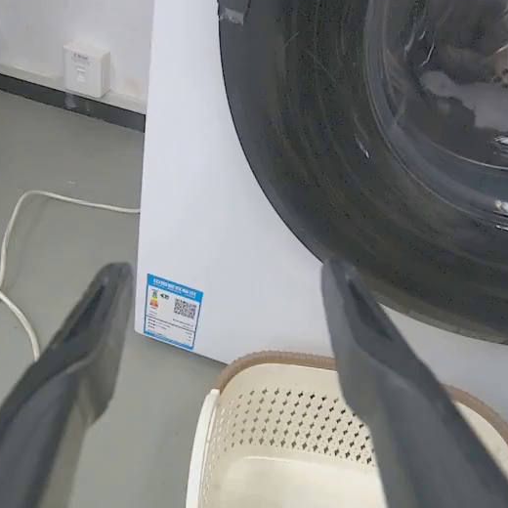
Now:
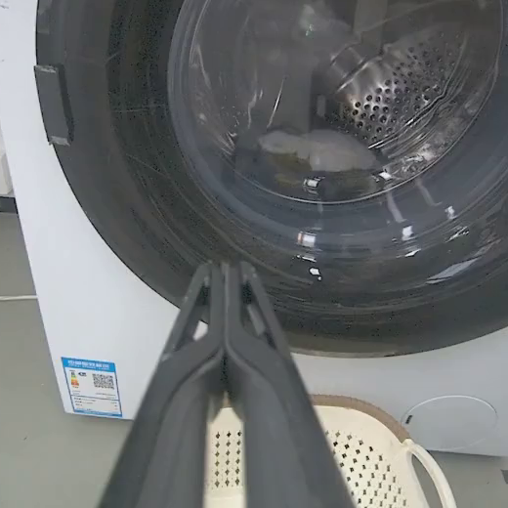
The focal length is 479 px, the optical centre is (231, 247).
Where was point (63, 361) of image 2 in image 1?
[148, 279]
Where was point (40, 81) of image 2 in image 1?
out of view
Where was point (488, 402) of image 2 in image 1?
out of view
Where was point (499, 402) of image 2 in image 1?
out of view
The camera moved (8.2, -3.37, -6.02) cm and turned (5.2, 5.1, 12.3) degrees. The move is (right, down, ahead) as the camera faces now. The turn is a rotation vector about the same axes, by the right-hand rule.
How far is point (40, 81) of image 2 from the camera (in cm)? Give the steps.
In image 1: out of view, so can't triangulate
Estimated depth: about 36.3 cm
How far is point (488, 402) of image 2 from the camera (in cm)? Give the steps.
In image 1: out of view, so can't triangulate
Estimated depth: about 56.5 cm
